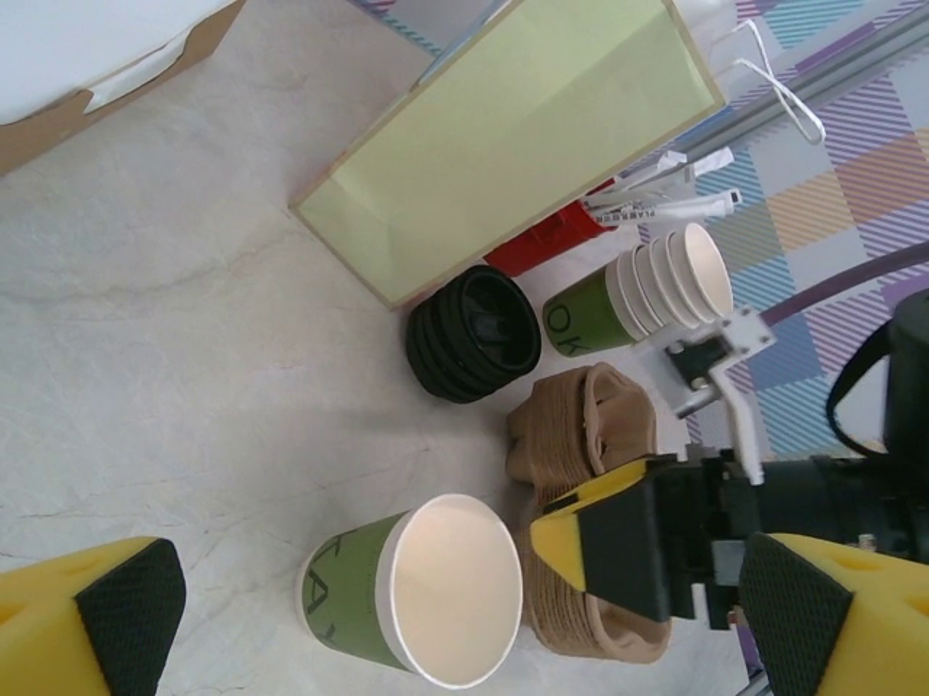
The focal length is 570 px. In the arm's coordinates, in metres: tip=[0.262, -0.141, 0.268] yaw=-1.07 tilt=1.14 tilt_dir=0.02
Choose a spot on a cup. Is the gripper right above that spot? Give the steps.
Cup: at (450, 622)
Going straight down, the gripper lands at: (59, 618)
Gap right in the picture ≈ 0.163 m
Gap up in the picture ≈ 0.000 m
Picture right, in the arm's axes = (cos(yaw), sin(yaw)) = (cos(-1.07), sin(-1.07)) = (0.480, -0.877)
Picture up, in the arm's axes = (-sin(yaw), cos(yaw)) = (0.877, 0.480)
Move = gap right × picture right + gap up × picture up = 0.163 × (0.480, -0.877) + 0.000 × (0.877, 0.480) = (0.078, -0.143) m
Goal = tip + move = (0.262, -0.141) + (0.078, -0.143) = (0.340, -0.284) m
Distance to move = √(0.078² + (-0.143)²) = 0.163 m
Lined up (within 0.02 m)? 0.163 ≥ 0.02, so no
